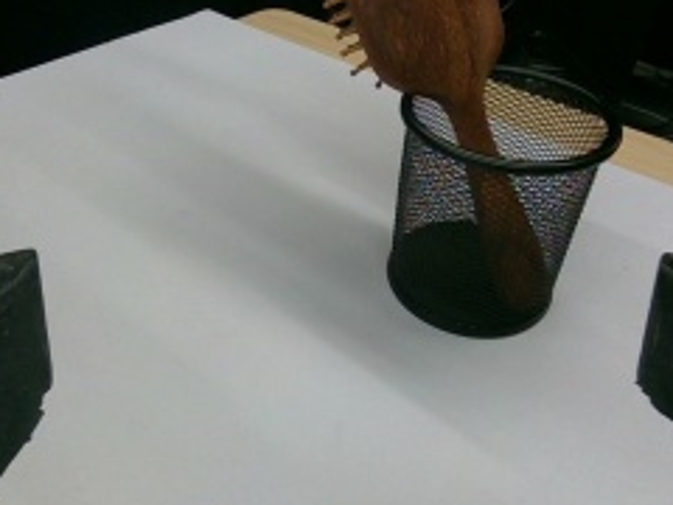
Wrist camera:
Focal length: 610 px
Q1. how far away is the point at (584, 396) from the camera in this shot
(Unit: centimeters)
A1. 27.0

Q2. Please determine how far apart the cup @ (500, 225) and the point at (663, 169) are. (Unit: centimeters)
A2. 25.6

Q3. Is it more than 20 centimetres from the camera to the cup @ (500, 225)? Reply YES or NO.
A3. YES

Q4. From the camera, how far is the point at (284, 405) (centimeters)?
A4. 25.8

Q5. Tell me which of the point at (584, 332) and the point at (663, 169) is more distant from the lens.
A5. point at (663, 169)

